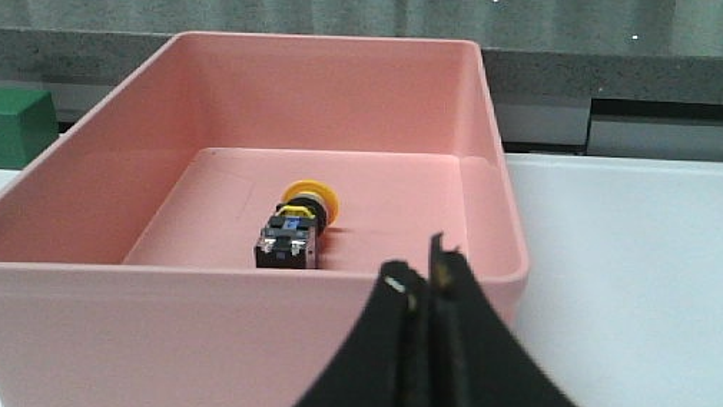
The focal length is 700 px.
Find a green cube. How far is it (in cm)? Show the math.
Pixel: (7, 122)
Endpoints: (8, 88), (8, 168)
Size in pixels = 168 - 88 = 80 px
Physical size ≈ 6.5 cm
Distance = focal length × physical size / size in pixels = 700 × 6.5 / 80 = 56.9 cm
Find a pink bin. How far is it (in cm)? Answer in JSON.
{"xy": [122, 311], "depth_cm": 28.5}
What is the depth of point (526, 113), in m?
0.607
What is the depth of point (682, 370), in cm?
37.7
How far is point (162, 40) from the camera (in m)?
0.580
